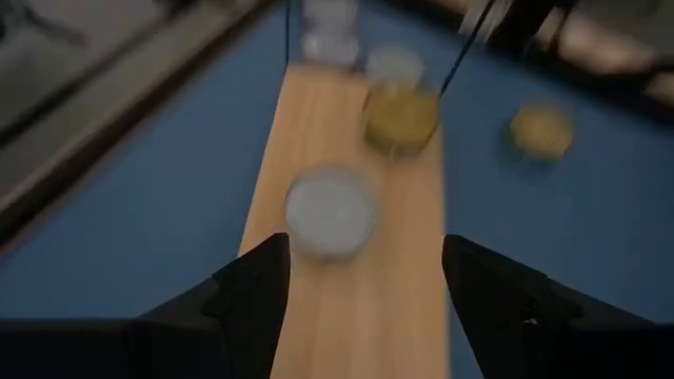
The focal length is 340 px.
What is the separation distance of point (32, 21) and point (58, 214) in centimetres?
181.3

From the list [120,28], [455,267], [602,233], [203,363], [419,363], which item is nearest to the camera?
[203,363]

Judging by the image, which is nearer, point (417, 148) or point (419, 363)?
point (419, 363)

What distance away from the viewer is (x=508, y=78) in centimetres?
56.4

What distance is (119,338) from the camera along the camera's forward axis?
0.035m

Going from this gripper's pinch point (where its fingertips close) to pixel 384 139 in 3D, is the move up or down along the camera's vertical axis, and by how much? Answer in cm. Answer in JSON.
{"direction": "up", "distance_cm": 7.8}

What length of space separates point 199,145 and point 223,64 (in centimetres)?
14.6

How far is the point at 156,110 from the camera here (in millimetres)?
436

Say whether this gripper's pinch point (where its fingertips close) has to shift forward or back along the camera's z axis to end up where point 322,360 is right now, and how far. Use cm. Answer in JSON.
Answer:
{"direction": "forward", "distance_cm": 17.3}

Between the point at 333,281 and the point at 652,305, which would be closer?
the point at 333,281

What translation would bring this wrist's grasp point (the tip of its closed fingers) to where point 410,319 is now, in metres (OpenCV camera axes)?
(0.054, 0.096, 0.199)

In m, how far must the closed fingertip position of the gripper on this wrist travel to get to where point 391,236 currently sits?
0.241

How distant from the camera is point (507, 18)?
51.7cm

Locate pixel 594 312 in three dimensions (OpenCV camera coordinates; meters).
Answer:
(0.046, 0.022, 0.061)

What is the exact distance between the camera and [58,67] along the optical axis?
57.09 inches

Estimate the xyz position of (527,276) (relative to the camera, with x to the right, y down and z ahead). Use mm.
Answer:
(42, 19, 76)

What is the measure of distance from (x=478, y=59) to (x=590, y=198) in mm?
281

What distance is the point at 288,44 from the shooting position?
53.0cm

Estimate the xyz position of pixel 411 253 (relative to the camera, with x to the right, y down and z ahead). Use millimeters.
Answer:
(72, 60, 339)

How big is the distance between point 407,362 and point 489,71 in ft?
1.589

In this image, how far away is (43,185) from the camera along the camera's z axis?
0.356m

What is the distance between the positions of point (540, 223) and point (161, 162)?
476mm

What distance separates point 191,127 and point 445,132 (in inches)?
13.62

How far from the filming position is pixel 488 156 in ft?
1.565

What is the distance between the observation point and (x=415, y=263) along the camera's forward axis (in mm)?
335

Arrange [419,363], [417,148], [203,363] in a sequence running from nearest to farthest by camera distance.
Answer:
[203,363]
[419,363]
[417,148]

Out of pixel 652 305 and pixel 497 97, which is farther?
pixel 497 97
